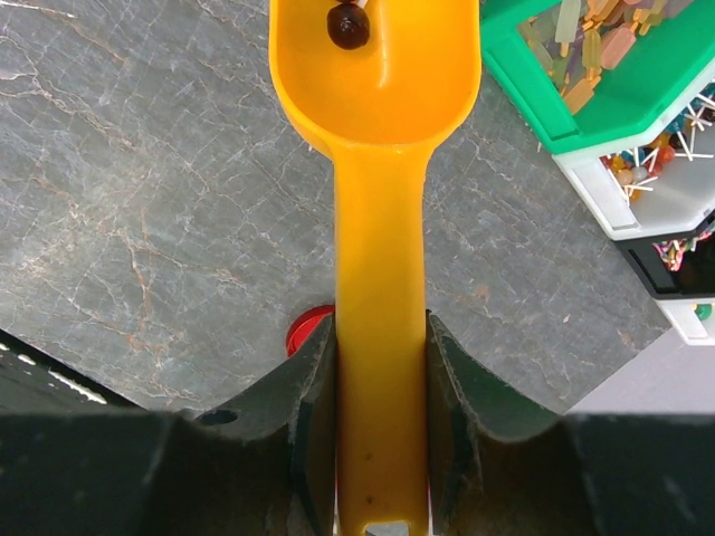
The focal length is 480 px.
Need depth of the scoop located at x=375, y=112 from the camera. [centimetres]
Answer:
14.8 centimeters.
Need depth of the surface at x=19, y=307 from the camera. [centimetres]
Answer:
31.3 centimeters.
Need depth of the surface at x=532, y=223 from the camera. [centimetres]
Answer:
41.6 centimeters.
